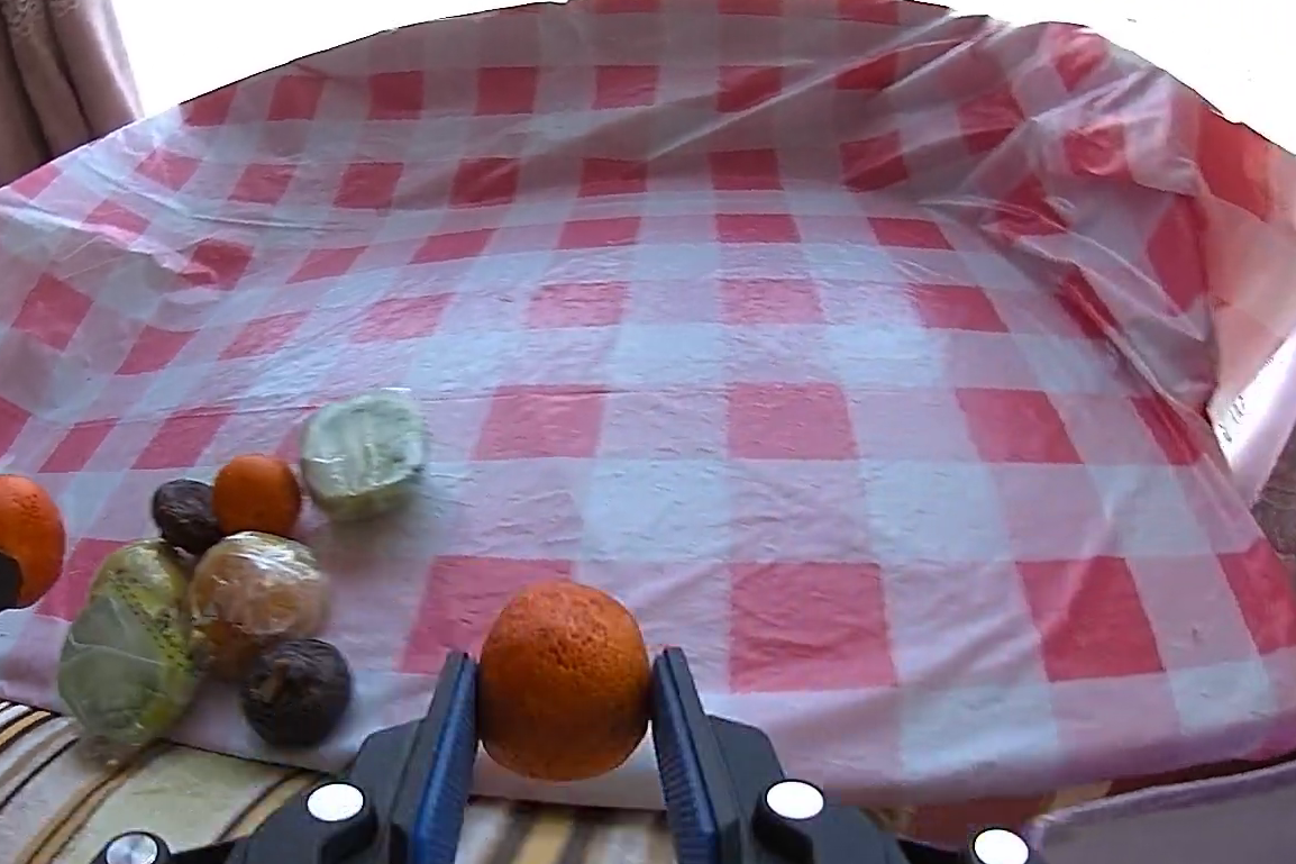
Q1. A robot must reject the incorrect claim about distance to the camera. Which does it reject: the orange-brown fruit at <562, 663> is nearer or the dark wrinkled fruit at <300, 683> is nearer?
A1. the dark wrinkled fruit is nearer

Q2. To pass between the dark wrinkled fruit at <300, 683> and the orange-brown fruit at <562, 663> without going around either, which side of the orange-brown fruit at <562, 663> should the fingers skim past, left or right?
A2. left

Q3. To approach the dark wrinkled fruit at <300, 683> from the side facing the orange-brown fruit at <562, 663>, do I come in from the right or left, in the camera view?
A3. right

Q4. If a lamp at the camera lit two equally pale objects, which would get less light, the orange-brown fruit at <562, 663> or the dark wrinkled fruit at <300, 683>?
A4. the dark wrinkled fruit

